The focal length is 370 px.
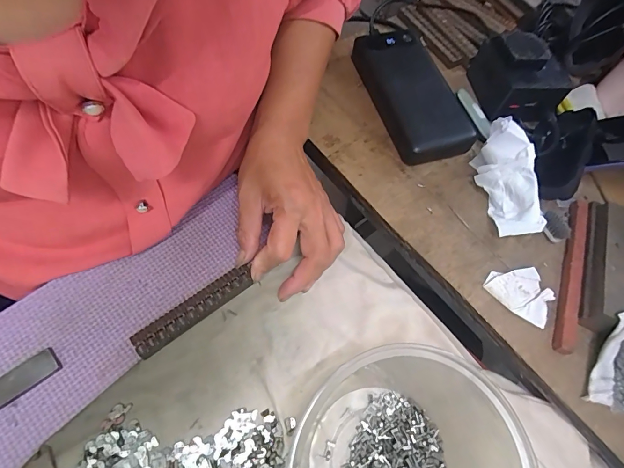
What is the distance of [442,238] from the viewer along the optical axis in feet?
1.028

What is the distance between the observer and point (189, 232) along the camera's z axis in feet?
1.073

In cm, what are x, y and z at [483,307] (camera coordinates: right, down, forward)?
(13.8, 5.9, 29.0)

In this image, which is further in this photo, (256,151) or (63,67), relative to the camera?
(256,151)

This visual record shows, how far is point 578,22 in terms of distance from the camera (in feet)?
1.291

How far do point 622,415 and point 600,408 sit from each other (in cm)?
1.8

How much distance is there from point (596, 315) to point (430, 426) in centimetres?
15.3

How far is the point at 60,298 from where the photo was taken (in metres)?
0.292

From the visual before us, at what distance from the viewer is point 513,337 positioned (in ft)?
0.918

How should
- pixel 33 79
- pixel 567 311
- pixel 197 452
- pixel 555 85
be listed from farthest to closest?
pixel 555 85 → pixel 567 311 → pixel 197 452 → pixel 33 79

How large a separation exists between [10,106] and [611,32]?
1.663 ft

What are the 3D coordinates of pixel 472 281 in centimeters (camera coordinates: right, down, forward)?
(13.4, 4.0, 30.1)

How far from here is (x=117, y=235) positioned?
11.79 inches

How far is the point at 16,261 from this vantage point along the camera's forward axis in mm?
304

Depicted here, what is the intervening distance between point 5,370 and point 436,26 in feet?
1.706

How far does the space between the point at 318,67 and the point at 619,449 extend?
38.6cm

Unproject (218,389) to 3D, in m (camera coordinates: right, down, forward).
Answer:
(-0.067, 0.113, 0.272)

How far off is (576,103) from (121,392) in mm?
514

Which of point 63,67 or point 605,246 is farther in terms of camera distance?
point 605,246

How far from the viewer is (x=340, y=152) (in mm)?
348

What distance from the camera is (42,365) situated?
0.266m

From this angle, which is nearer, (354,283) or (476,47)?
(354,283)

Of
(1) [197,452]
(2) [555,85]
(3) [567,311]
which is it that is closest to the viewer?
(1) [197,452]
